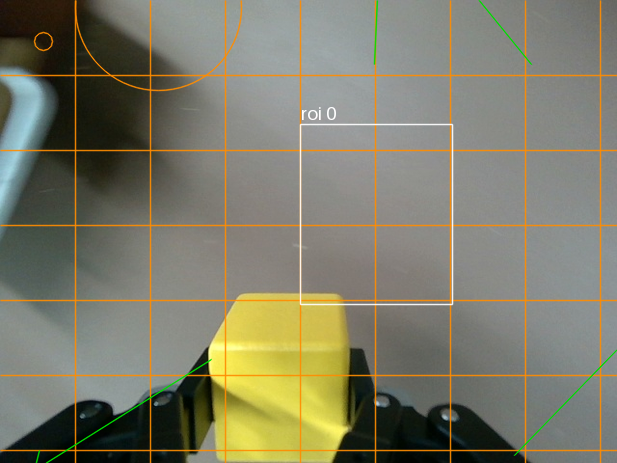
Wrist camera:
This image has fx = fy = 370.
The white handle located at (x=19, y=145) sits 0.28 meters from the camera.
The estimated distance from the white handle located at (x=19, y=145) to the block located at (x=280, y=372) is 0.28 meters.
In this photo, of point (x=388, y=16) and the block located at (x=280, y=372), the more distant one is point (x=388, y=16).
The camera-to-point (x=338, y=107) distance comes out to 0.37 meters.
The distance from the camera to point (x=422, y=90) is 0.35 meters.
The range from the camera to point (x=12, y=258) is 0.48 meters.
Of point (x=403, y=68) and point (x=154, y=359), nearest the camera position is point (x=403, y=68).
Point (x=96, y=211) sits 0.44 meters from the camera.
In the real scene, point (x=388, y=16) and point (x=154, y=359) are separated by 0.46 meters, point to point.
